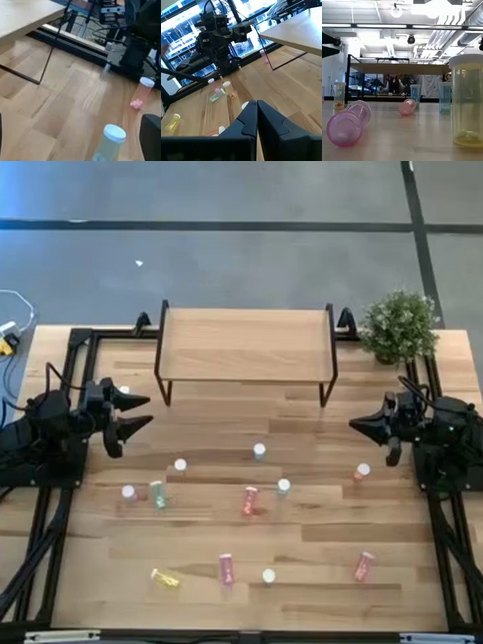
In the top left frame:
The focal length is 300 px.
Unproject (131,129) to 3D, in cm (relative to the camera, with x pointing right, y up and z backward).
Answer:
(8.4, -8.3, -52.0)

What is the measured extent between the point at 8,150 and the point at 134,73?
0.452m

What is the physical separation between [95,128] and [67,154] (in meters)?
0.096

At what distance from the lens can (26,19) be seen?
33.8 cm

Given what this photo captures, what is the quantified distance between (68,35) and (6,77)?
0.365m

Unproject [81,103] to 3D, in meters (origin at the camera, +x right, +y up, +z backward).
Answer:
(0.000, -0.041, -0.537)

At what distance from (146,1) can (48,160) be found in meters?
0.378

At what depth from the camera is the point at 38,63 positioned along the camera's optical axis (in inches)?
24.80

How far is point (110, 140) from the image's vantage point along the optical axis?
0.354 m

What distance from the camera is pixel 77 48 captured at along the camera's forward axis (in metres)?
0.765

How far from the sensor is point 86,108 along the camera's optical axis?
52.8cm

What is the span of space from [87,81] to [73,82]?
40 millimetres

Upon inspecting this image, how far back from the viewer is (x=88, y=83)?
633mm

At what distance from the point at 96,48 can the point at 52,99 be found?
0.337 meters

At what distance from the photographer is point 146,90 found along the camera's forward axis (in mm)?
586

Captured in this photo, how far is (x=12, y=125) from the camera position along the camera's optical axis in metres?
0.404

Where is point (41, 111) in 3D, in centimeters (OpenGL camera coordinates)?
(-6.1, -4.7, -46.4)

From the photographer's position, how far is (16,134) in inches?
15.41
